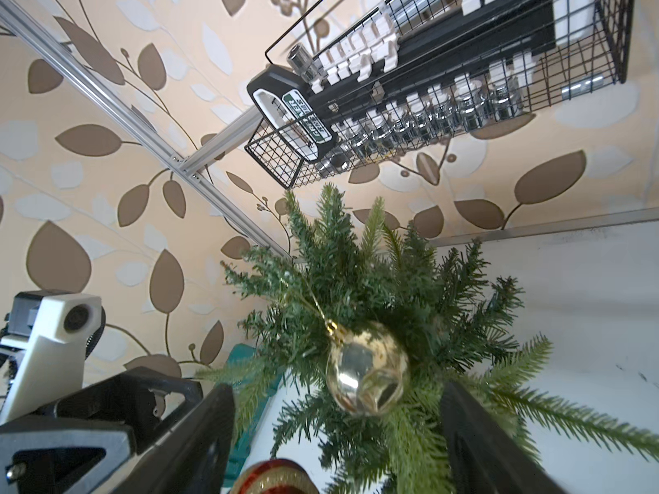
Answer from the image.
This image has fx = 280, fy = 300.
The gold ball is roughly 51 millimetres across.
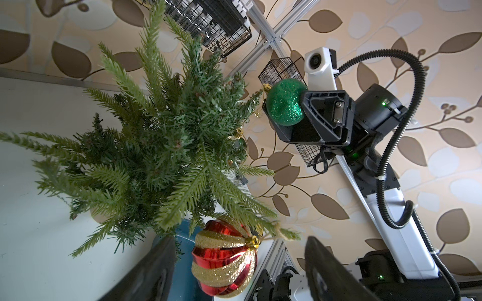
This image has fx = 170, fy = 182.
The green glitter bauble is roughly 45 millimetres across.
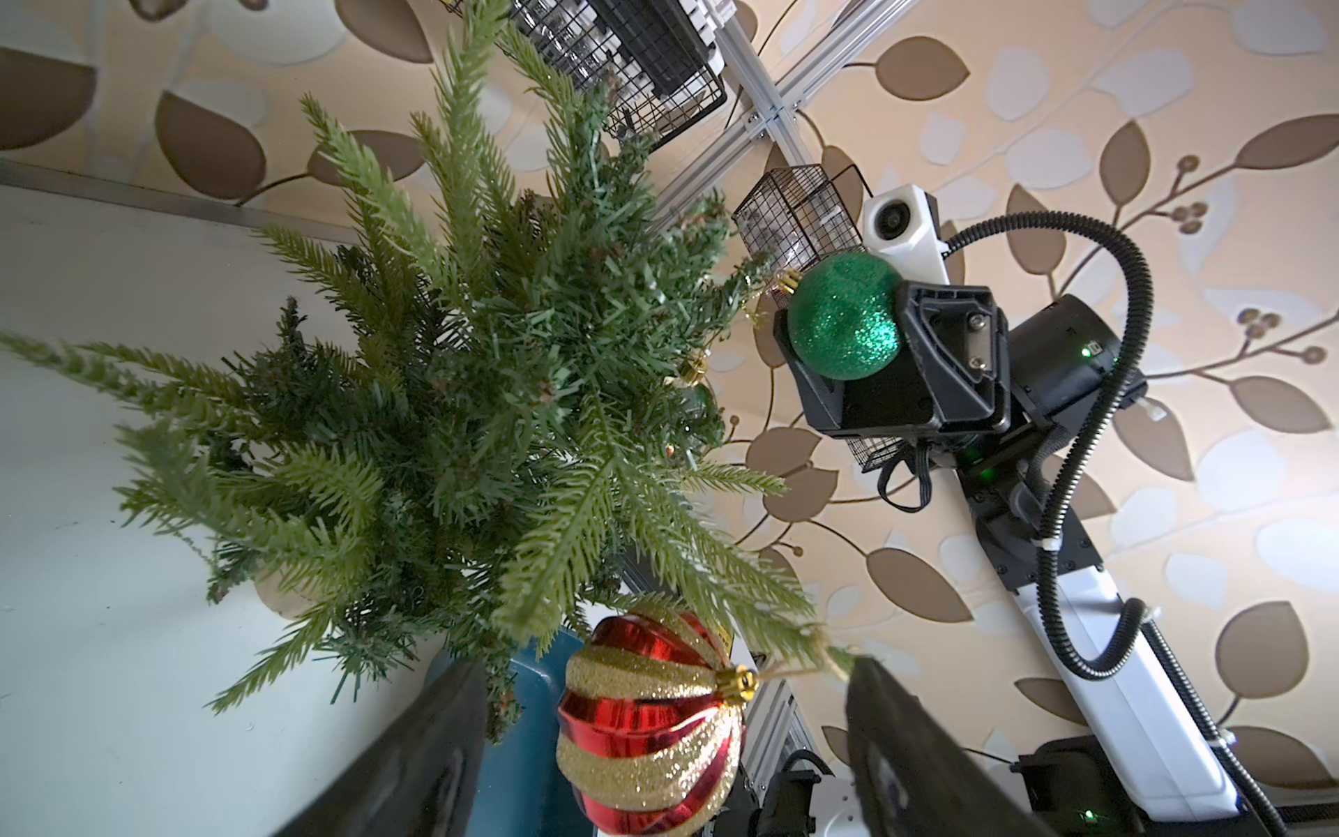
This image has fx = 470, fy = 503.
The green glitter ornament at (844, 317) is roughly 51 millimetres across.
